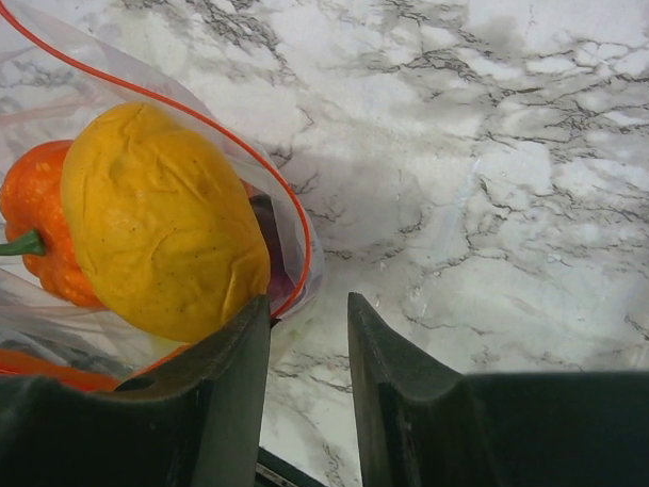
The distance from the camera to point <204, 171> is 14.0 centimeters.
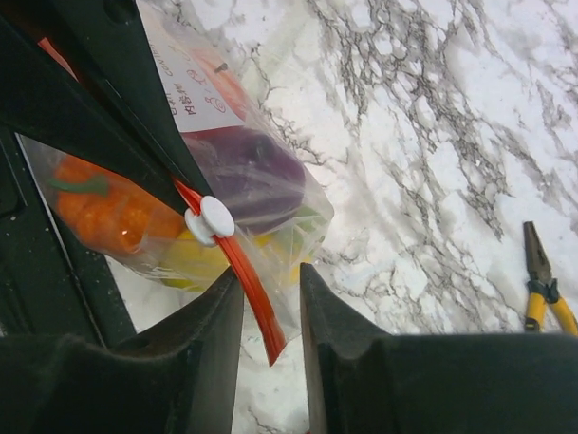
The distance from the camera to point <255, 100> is 38.5 centimeters.
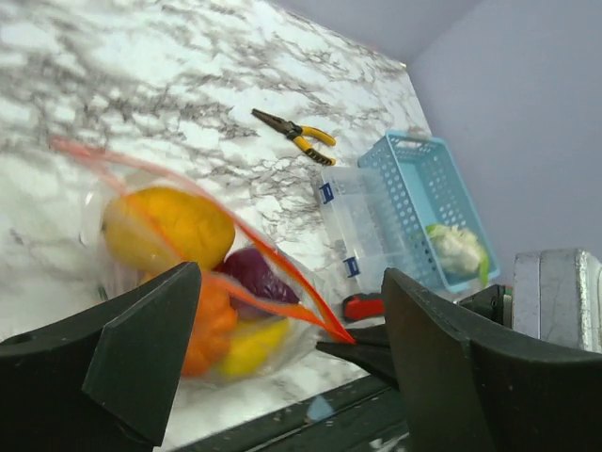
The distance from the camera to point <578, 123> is 73.6 centimeters.
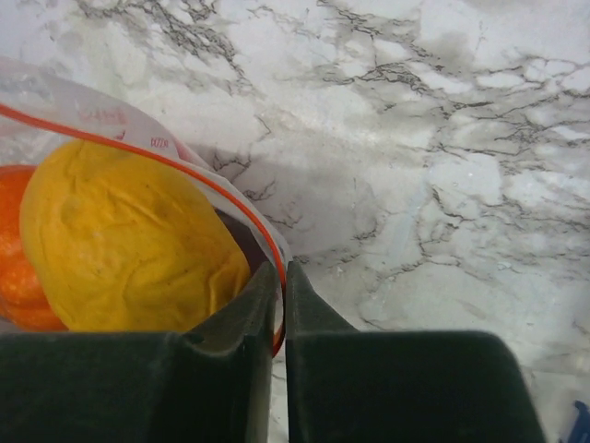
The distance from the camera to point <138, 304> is 11.2 centimeters.
